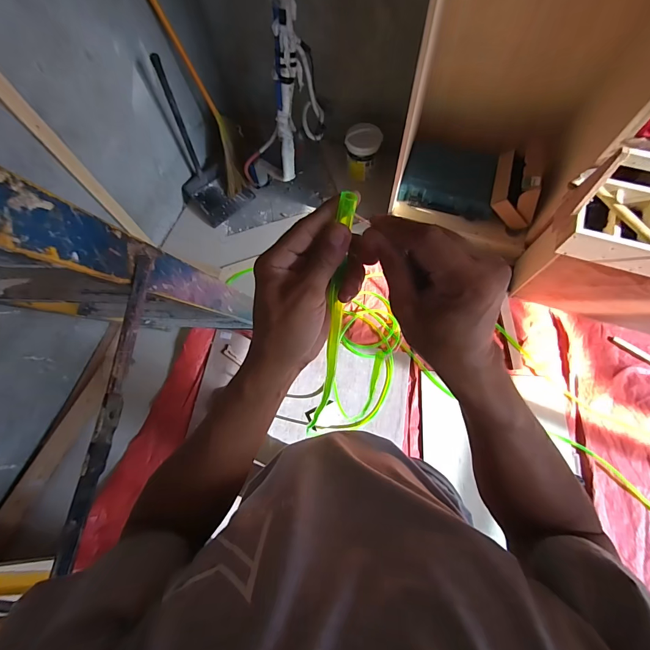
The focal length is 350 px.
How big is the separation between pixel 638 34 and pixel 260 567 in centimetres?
152.6

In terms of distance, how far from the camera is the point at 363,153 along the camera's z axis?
161.0 centimetres

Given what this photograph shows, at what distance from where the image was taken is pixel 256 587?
0.209 metres

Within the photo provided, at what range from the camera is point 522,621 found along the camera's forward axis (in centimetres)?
19.5

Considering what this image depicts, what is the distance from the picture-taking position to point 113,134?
4.040 feet

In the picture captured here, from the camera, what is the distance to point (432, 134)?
1384 millimetres

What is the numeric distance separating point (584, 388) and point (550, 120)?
3.382 ft

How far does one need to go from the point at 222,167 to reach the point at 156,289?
1.349m

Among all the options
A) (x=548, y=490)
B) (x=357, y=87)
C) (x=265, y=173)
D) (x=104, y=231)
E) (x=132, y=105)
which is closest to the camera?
(x=548, y=490)

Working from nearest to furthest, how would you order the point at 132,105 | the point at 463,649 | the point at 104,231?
the point at 463,649 → the point at 104,231 → the point at 132,105

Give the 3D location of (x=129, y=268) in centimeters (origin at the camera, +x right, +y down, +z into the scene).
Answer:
(-28.1, -8.1, 49.8)

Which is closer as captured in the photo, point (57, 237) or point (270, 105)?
point (57, 237)

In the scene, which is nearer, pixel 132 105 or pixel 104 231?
pixel 104 231

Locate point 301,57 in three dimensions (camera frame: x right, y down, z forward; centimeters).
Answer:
(-8.8, -100.1, 129.5)

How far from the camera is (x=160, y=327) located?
1411mm

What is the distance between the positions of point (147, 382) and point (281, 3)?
1436 mm

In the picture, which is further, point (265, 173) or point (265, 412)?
point (265, 173)

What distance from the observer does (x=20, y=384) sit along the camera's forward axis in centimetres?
116.0

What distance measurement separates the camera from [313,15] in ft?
4.288

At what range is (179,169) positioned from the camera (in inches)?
62.05

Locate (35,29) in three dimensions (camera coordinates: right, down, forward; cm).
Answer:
(-78.5, -80.2, 93.8)

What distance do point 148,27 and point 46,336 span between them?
1.152m

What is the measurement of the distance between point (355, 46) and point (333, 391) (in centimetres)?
135.6
